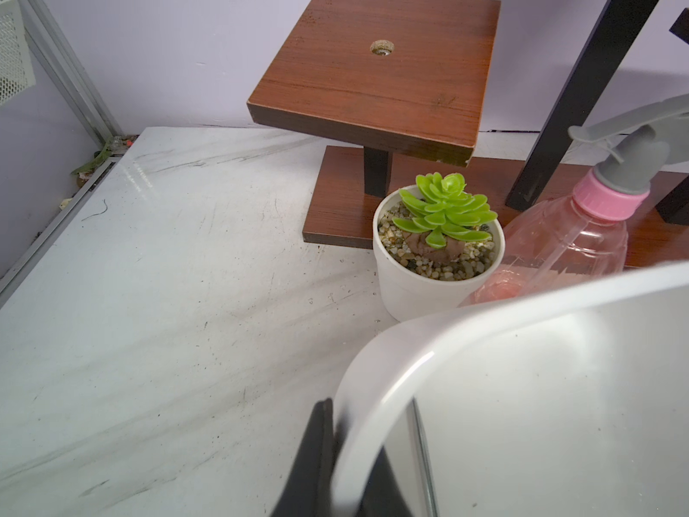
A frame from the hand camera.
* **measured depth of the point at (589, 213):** 7 inches
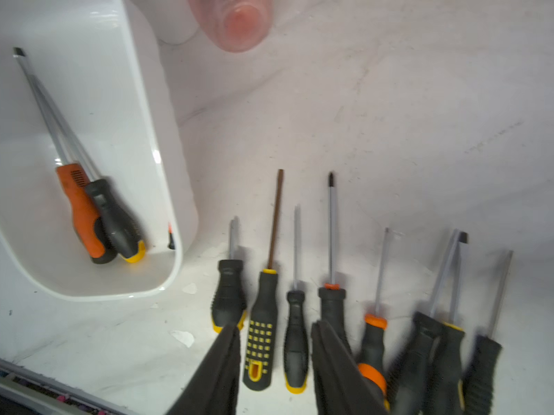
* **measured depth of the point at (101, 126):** 9 inches
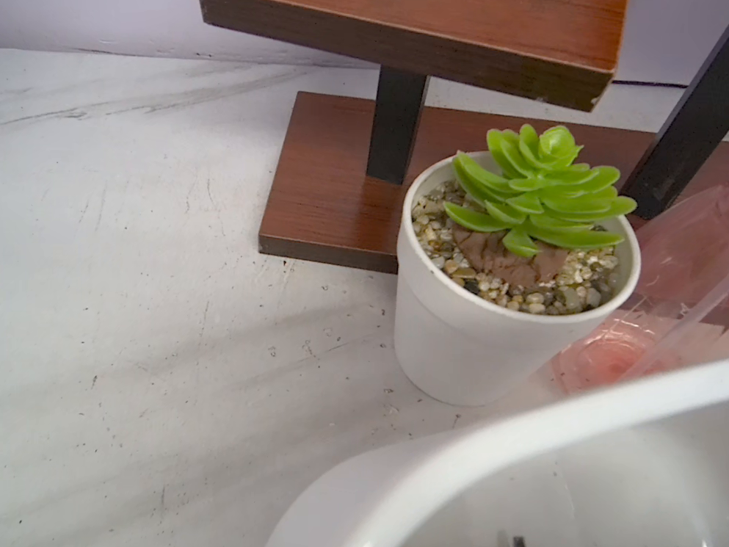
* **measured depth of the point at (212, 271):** 12 inches
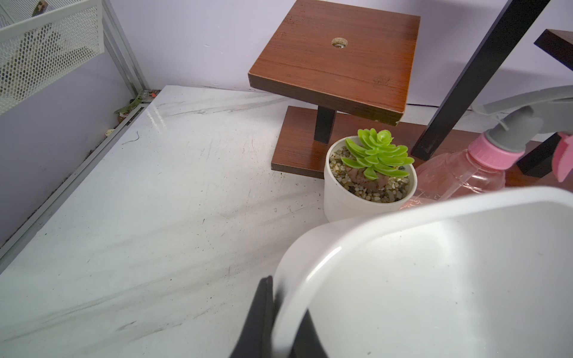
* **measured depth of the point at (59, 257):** 9 inches
